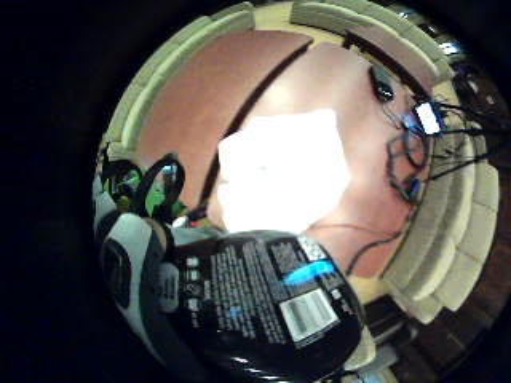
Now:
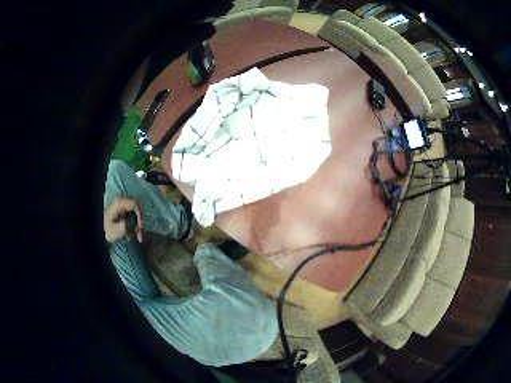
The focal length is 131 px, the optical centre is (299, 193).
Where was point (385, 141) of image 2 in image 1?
[399, 138]
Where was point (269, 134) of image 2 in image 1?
[293, 174]
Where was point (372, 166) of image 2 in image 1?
[389, 174]
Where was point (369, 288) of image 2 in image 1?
[402, 265]
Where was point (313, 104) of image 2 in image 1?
[324, 130]
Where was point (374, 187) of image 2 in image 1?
[393, 192]
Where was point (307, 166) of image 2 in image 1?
[333, 194]
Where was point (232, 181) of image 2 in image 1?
[275, 220]
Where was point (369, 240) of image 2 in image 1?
[395, 232]
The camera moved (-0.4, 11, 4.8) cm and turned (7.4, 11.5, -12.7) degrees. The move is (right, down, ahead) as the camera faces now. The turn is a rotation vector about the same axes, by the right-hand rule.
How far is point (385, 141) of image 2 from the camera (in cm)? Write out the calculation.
In image 1: (399, 138)
Lens distortion: too large to triangulate
Depth ≈ 35.6 cm
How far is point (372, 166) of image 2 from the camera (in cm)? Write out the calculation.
In image 1: (389, 174)
Lens distortion: too large to triangulate
Depth ≈ 31.8 cm
